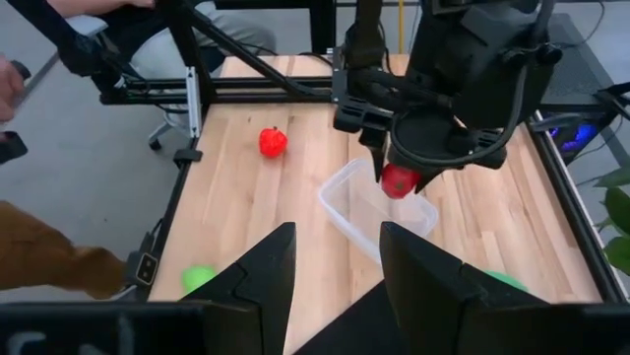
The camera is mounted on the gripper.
How far left or right should I steer the arm to line up with the red tomato at (x=399, y=177)? Give it in mm. No need to be exact. Right by 96 mm
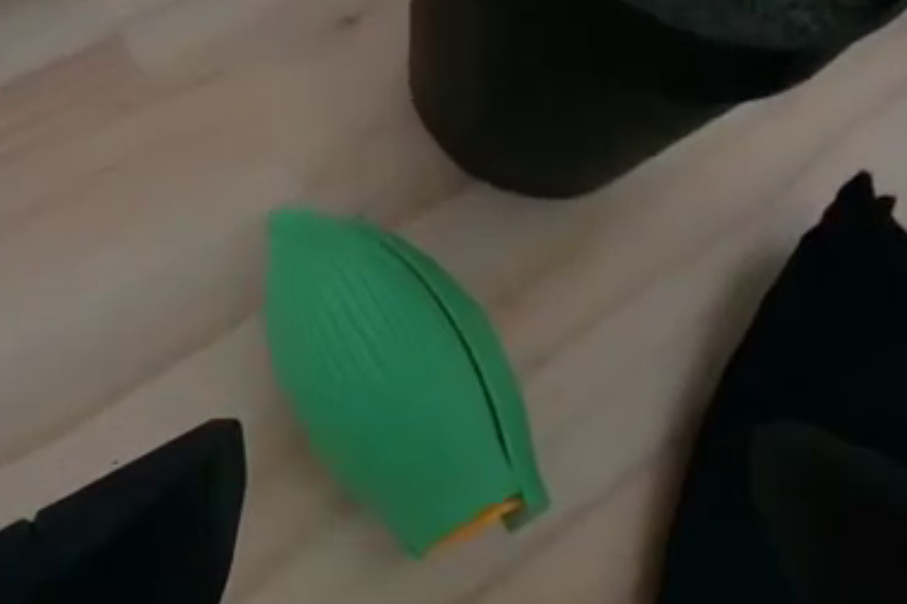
How far left or right should I steer the arm to line up with the green ribbed oval toy? Give it in mm. No need to be exact. Left by 18 mm
